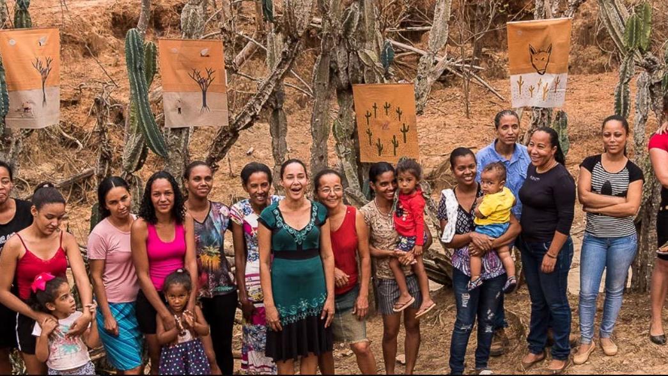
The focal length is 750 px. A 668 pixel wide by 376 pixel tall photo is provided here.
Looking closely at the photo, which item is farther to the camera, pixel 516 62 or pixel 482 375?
pixel 516 62

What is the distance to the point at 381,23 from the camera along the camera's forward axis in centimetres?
995

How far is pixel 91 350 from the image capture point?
202 inches

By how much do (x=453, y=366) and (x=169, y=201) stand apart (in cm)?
199

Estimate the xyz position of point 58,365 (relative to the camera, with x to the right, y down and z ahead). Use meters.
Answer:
(-1.47, 0.95, 3.99)

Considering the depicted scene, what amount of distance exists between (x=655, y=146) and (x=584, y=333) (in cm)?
129

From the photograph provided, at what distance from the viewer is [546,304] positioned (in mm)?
4688

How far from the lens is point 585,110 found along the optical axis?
1264 cm

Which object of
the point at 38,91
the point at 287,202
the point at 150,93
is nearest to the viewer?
the point at 287,202

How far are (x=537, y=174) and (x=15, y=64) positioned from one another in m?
3.38

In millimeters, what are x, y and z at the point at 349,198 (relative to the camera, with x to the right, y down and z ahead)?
(116, 80, 5648)

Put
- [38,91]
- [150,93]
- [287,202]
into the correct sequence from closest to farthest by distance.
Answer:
[287,202], [38,91], [150,93]

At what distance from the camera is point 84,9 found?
11.9 meters

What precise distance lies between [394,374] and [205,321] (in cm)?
121

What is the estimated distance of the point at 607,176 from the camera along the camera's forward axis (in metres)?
4.63

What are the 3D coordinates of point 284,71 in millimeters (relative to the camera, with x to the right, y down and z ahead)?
(-369, -860, 5539)

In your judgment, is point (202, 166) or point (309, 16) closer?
point (202, 166)

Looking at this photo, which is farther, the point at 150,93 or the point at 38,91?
the point at 150,93

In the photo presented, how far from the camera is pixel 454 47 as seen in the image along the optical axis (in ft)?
51.4

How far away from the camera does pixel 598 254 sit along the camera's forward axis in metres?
4.71

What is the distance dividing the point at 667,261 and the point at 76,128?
8537 mm

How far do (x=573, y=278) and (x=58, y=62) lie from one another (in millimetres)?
5243

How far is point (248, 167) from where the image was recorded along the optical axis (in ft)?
14.5
